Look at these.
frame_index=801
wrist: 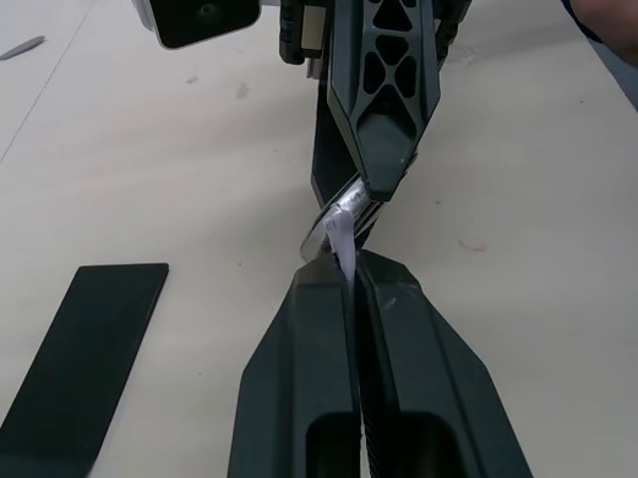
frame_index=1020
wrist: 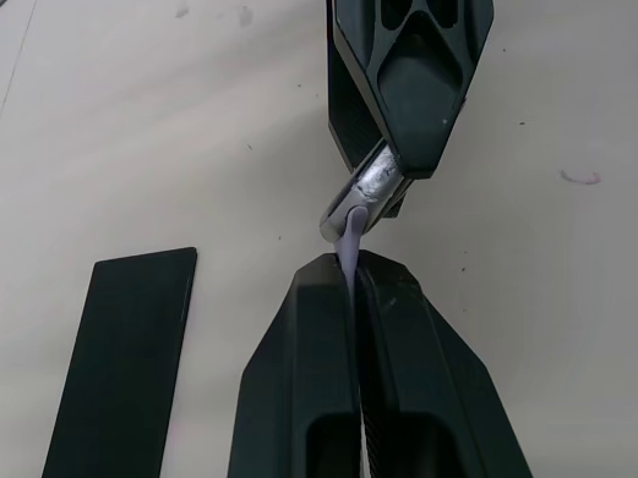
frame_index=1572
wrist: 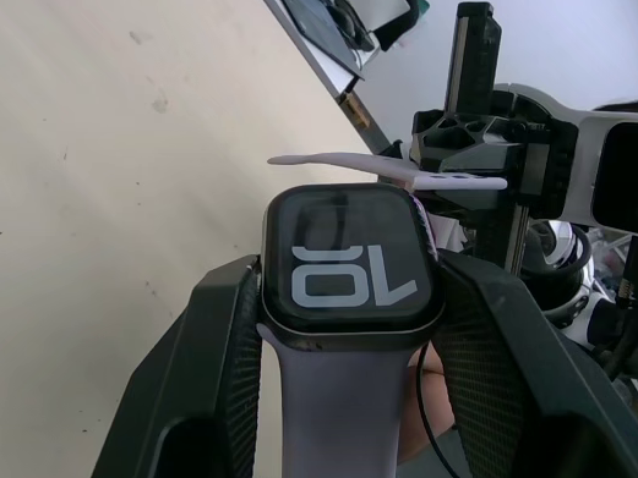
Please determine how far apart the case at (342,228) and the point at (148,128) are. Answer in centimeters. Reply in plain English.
They're about 16.7 centimeters apart.
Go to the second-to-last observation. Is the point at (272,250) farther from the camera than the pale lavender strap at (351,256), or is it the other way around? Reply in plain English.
The point at (272,250) is further away.
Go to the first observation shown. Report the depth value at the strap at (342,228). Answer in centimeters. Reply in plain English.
The depth is 9.5 centimeters.
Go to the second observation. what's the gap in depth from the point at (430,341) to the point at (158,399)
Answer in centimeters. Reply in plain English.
It's 11.3 centimeters farther away.
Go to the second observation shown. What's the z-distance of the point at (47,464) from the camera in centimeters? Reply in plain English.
Maybe 18.7 centimeters.
